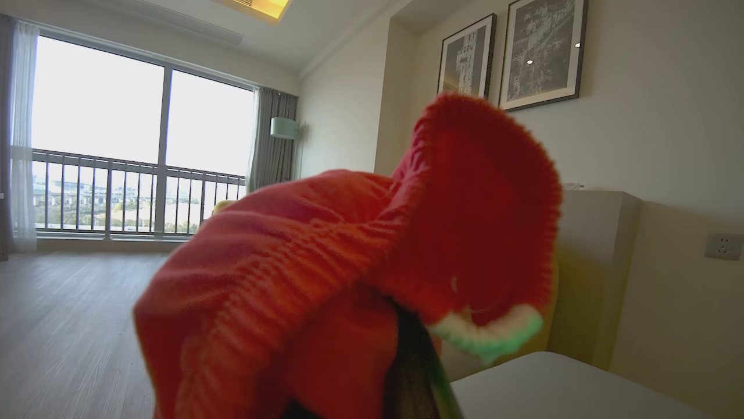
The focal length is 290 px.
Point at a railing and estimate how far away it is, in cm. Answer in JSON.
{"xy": [102, 195], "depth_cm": 255.9}
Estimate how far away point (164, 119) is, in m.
2.77
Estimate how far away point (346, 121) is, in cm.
239.3
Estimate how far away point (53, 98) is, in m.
2.32
